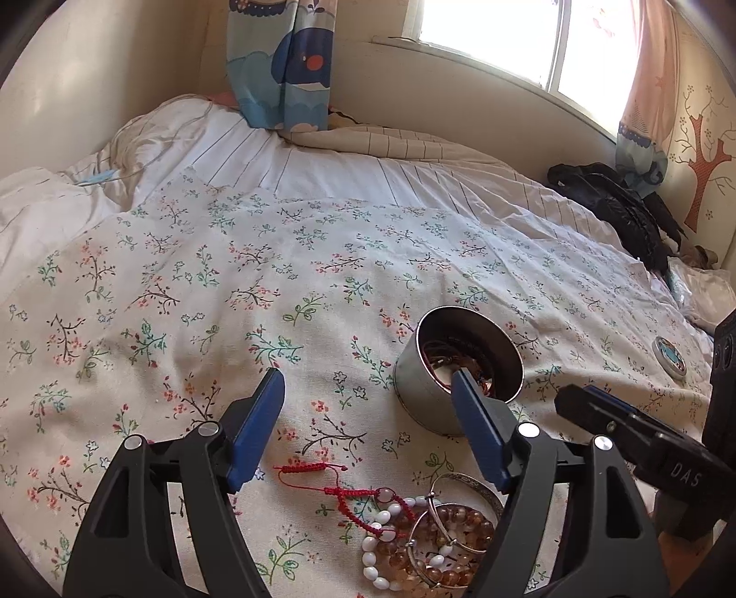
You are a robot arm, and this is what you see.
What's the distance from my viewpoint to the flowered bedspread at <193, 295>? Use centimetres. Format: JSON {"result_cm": 24.9}
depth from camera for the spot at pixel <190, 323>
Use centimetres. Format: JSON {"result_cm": 23.0}
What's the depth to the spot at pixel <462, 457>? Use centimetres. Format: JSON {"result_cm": 18.0}
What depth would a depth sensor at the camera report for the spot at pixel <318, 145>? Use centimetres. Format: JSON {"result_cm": 73.2}
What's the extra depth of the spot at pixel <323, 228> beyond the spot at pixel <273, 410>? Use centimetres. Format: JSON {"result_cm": 27.8}
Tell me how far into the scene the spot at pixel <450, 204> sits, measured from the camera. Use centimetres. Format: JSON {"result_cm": 58.7}
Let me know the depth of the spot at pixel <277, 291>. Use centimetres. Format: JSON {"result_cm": 26.2}
